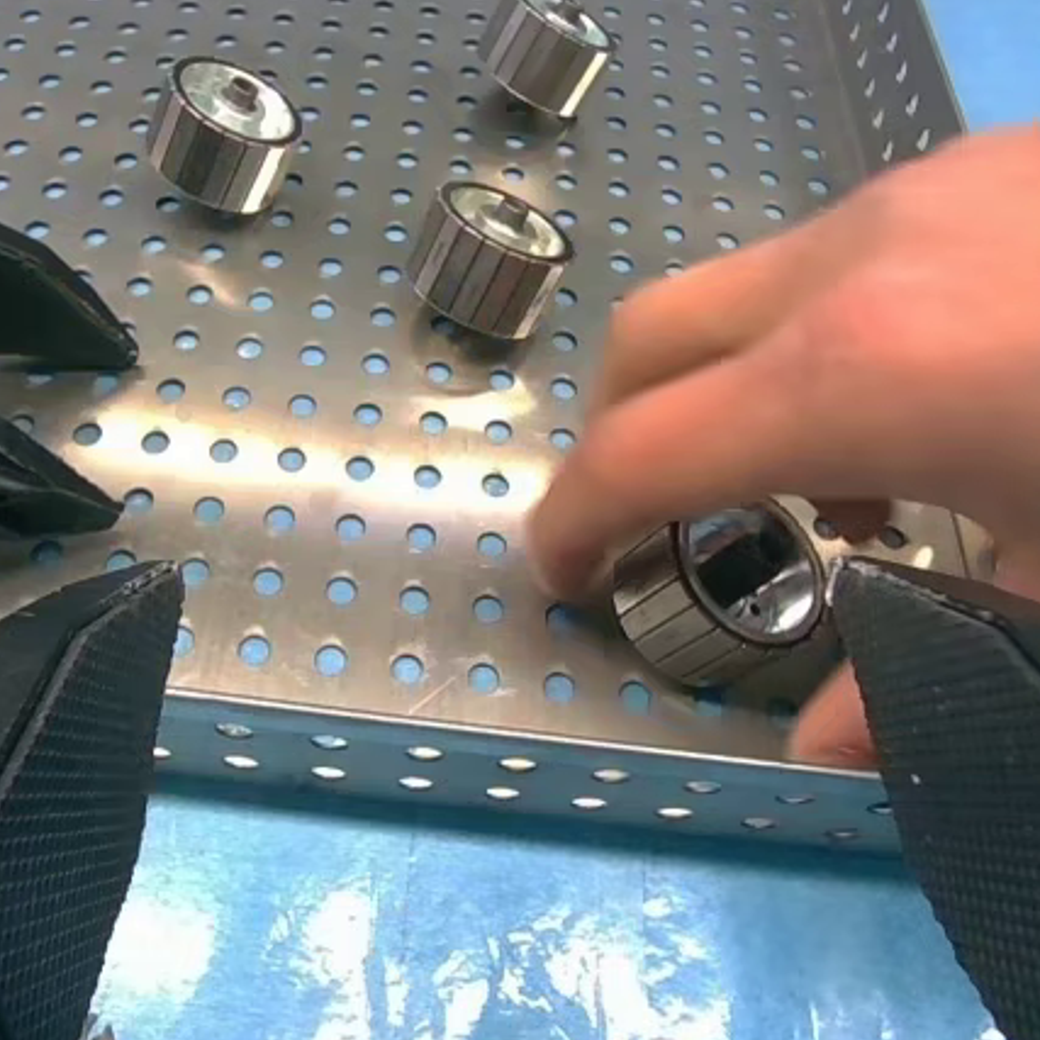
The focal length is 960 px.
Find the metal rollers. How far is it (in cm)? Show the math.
Pixel: (485, 252)
Endpoints: (422, 229), (552, 294)
Span in pixels = sqrt((552 - 422)^2 + (294 - 229)^2) = 145 px
Real span ≈ 3.4 cm
Depth = focal length * real span / span in pixels = 960 * 3.4 / 145 = 22.5 cm
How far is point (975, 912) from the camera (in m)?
0.079
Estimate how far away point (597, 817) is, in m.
0.173
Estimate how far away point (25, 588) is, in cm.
18.7
